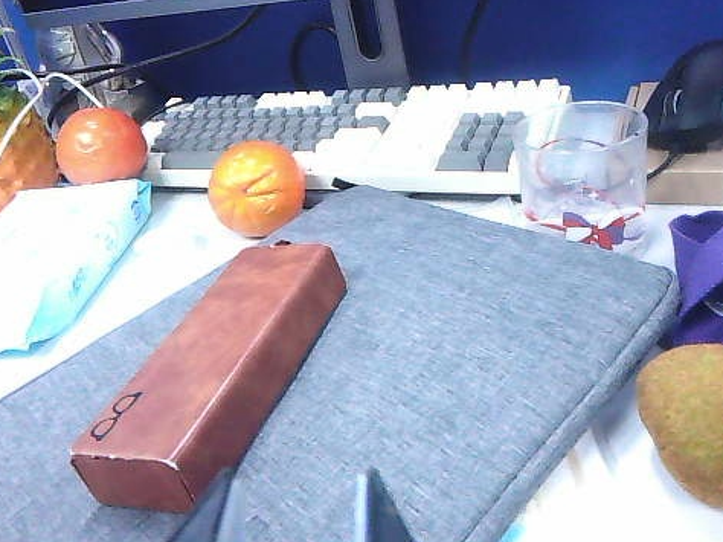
Horizontal alignment with the large grey fabric laptop sleeve requires moving which way, left or right?
Right.
What's the remaining forward stroke to the large grey fabric laptop sleeve?
7.8 in.
